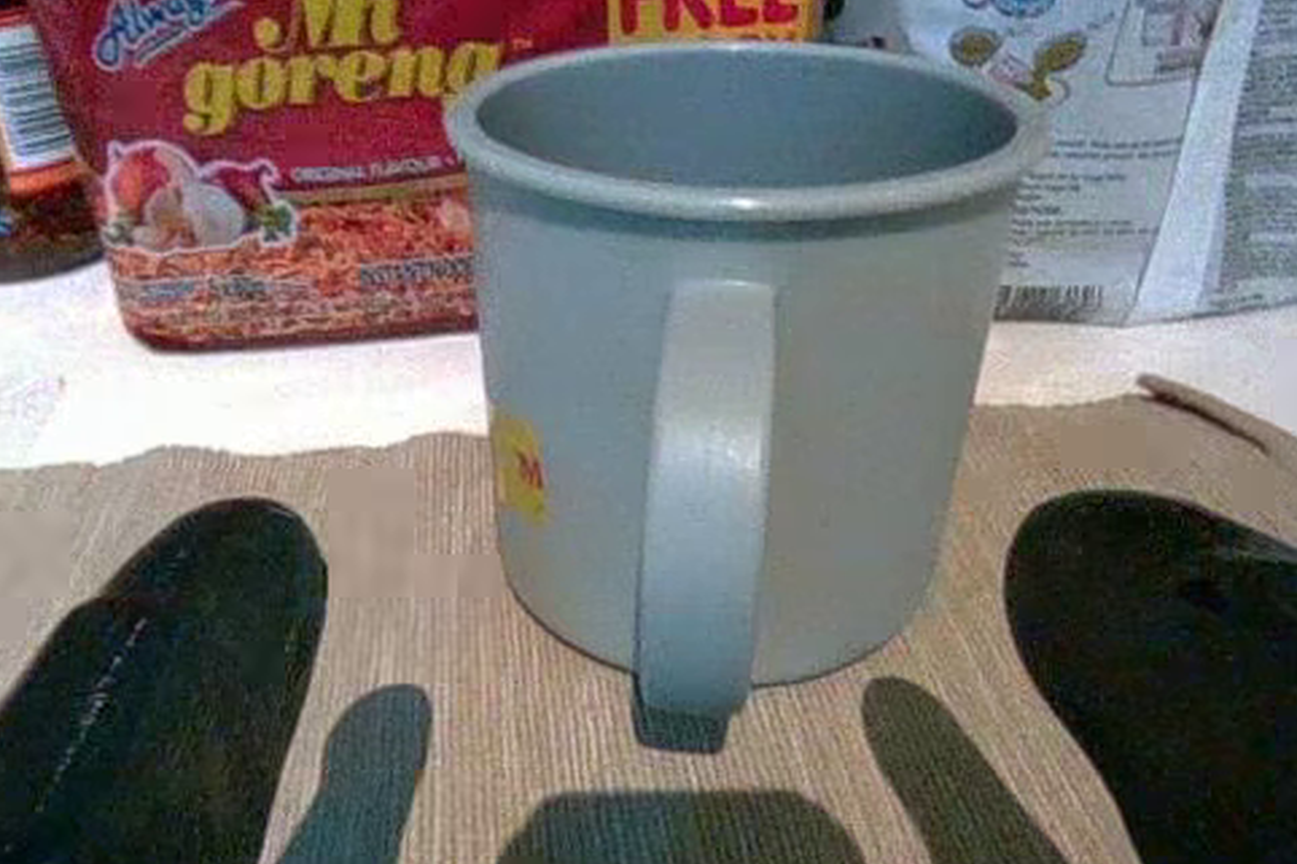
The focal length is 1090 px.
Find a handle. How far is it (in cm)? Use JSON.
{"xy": [709, 475], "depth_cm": 11.3}
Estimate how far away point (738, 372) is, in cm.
11.7
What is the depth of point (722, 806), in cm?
14.7
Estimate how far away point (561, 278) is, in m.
0.135
